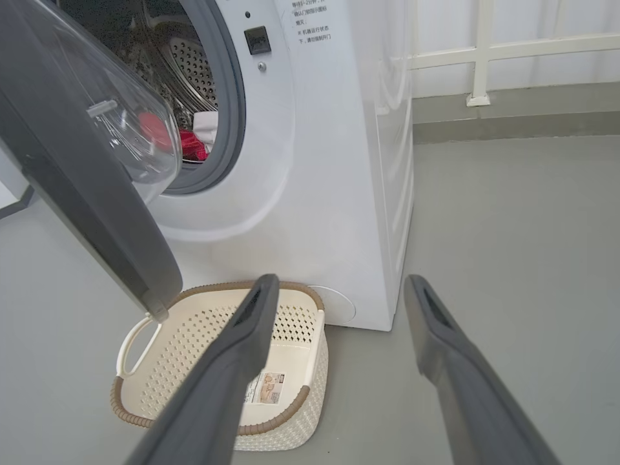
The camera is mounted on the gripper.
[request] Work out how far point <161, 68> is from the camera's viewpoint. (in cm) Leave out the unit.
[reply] 66.0
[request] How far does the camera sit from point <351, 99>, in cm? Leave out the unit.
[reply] 28.5
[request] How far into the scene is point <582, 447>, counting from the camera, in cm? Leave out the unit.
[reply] 34.9
